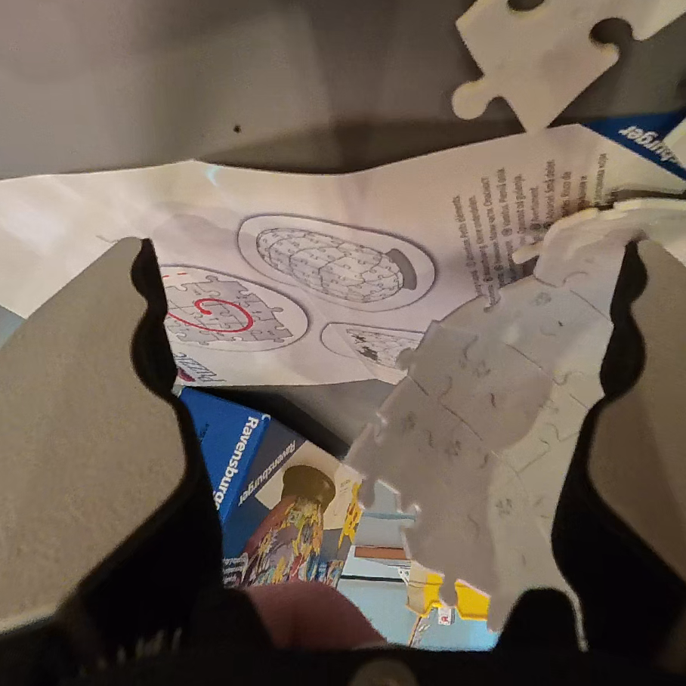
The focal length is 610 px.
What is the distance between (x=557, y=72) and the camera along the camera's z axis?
0.283 ft

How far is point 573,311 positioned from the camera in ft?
0.450

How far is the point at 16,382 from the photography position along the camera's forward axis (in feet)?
0.295

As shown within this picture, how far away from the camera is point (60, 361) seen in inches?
3.65

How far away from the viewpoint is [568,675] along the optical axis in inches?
2.06

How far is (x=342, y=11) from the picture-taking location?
0.083m

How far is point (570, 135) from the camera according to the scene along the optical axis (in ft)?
0.334
